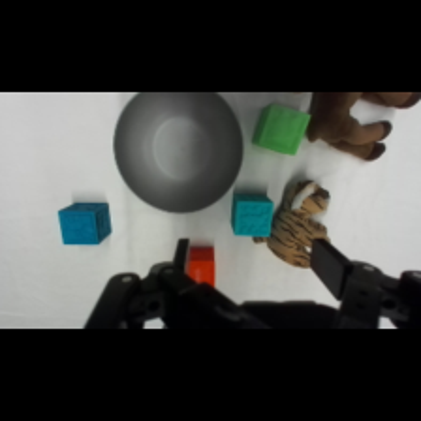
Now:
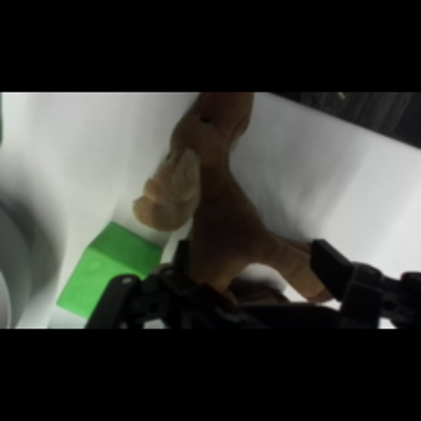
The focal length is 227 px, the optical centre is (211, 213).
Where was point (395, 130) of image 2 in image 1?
out of view
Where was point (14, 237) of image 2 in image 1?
[226, 118]
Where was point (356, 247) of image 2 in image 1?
out of view
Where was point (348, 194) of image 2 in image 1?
out of view
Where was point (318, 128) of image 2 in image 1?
out of view
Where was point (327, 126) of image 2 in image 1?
out of view
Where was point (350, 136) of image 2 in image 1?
out of view
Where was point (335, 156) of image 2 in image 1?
out of view
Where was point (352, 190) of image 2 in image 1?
out of view
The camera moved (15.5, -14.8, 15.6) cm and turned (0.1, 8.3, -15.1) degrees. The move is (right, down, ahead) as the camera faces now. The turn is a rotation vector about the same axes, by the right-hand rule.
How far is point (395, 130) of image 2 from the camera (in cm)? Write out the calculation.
Same point in image 1: out of view, so can't triangulate
Depth ≈ 102.4 cm
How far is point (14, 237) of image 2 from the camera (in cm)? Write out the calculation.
Same point in image 1: (226, 118)
Lens distortion: small
With the camera's turn undone = (226, 118) rotated by (-0.1, -8.3, 15.1) degrees = (217, 122)
Parallax in x = 217 − 14 = 203 px
Pixels from centre = 217 − 211 = 6 px
Depth = (focal length × move right − pixels from centre × move ahead) ÷ parallax = (227 × 15.5 − 6 × 15.6) ÷ 203 = (3518.5 − 93.6) ÷ 203 = 3424.9 ÷ 203 = 16.9 cm
